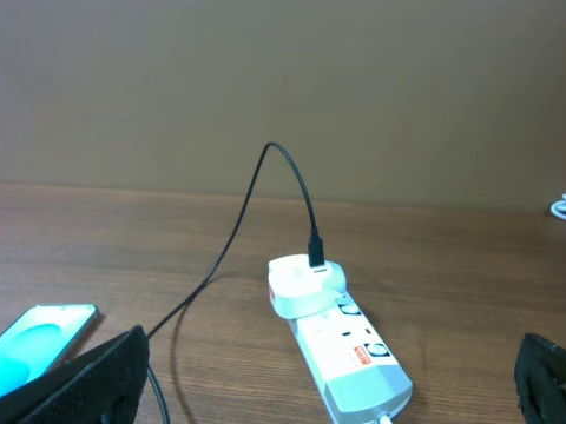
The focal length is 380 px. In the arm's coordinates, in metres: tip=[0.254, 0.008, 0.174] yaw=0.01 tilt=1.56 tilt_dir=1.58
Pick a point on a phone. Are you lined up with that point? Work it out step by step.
Phone: at (33, 345)
Where the gripper would land if lowered vertically: below the image
Gap right in the image ≈ -0.254 m
Gap up in the image ≈ 0.174 m
Image right, in the arm's axes = (cos(yaw), sin(yaw)) = (cos(0.01), sin(0.01)) = (1.000, 0.010)
Image up, in the arm's axes = (-sin(yaw), cos(yaw)) = (-0.010, 1.000)
Move = gap right × image right + gap up × image up = -0.254 × (1.000, 0.010) + 0.174 × (-0.010, 1.000) = (-0.256, 0.171) m
New position = tip + move = (0.254, 0.008) + (-0.256, 0.171) = (-0.002, 0.179) m
Distance to move = √((-0.256)² + 0.171²) = 0.308 m
Lined up (within 0.02 m)? 0.308 ≥ 0.02, so no
